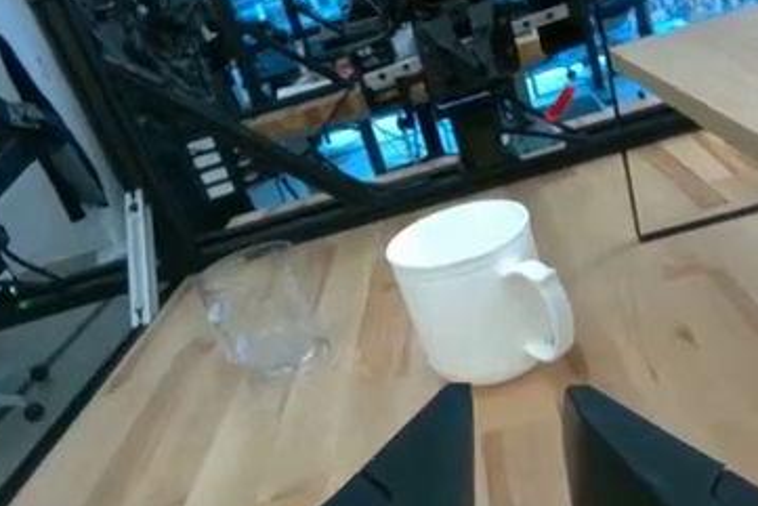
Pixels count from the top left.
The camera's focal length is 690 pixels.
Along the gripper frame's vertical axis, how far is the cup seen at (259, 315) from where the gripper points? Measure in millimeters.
136 mm down

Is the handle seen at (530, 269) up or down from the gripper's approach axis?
down

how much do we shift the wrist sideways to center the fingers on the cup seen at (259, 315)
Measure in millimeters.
170 mm to the left

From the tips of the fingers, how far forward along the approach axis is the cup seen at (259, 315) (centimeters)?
around 37.5 cm

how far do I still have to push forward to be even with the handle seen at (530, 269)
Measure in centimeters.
around 25.1 cm

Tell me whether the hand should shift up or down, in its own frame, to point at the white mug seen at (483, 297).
down

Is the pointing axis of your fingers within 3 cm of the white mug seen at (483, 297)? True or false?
false

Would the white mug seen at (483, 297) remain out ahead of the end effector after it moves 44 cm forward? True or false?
false

